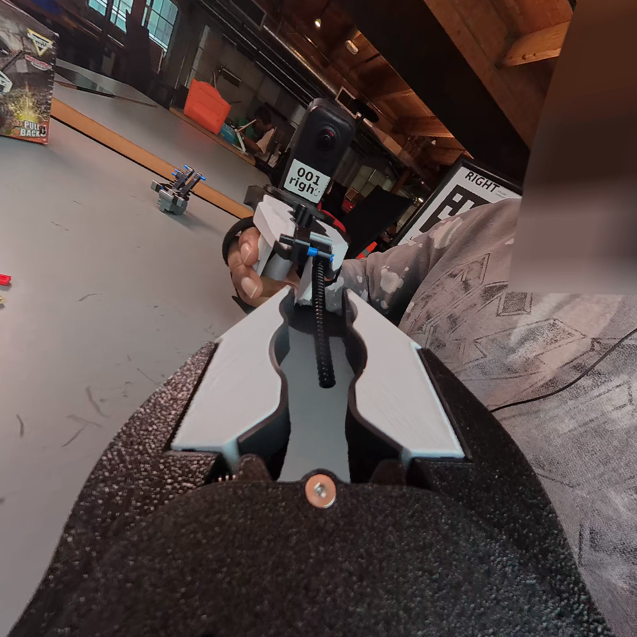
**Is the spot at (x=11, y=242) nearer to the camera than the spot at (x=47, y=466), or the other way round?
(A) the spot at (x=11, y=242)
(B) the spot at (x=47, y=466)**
B

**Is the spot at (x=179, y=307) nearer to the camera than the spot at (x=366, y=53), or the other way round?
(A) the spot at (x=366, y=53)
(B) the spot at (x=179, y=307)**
B

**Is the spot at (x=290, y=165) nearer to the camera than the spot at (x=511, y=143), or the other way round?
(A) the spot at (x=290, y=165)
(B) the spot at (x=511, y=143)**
A

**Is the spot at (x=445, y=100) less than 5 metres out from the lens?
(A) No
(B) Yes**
B

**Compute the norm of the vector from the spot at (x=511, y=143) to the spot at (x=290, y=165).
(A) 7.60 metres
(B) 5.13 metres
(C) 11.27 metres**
B

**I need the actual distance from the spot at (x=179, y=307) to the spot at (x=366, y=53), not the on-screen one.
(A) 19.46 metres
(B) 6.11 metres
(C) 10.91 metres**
B

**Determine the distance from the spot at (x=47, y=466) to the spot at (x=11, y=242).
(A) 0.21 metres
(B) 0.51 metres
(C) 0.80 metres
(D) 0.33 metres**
A

